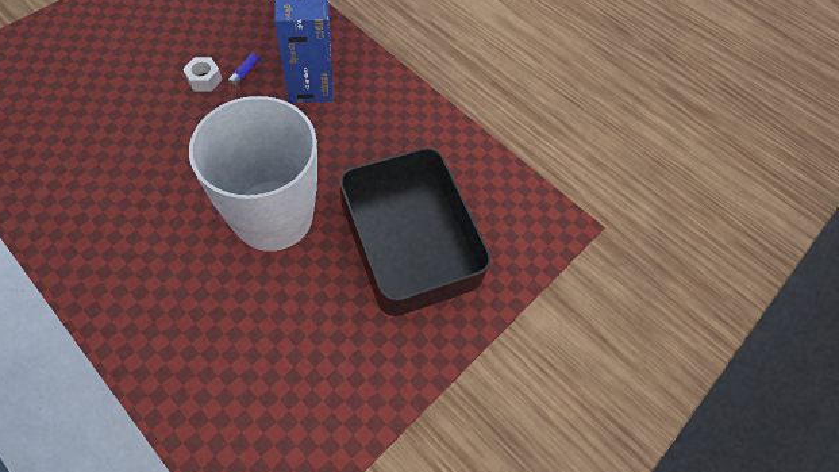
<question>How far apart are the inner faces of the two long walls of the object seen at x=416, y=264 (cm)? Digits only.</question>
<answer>9.7</answer>
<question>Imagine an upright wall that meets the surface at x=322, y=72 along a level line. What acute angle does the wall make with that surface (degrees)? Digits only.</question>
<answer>0</answer>
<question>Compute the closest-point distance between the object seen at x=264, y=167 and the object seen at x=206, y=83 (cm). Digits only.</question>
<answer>12.9</answer>
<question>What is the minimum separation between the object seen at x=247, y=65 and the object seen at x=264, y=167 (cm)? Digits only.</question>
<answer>12.5</answer>
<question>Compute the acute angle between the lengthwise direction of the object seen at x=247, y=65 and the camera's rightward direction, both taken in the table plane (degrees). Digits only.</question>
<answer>64</answer>
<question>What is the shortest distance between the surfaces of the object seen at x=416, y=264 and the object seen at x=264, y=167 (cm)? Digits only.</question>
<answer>2.2</answer>
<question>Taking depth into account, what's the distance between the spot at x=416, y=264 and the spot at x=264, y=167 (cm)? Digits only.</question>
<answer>17.0</answer>
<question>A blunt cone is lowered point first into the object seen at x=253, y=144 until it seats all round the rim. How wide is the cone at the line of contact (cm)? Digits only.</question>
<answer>9.2</answer>
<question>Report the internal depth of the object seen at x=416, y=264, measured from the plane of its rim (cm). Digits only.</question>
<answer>3.7</answer>
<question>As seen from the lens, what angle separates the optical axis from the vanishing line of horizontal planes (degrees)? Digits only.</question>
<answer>62</answer>
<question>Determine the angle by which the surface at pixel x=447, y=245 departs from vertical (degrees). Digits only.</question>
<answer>90</answer>
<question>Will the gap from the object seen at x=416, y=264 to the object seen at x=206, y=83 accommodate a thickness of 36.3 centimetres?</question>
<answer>no</answer>
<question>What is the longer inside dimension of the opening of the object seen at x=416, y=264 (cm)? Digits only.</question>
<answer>13.3</answer>
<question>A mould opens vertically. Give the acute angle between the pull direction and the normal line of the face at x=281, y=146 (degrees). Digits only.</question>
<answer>84</answer>
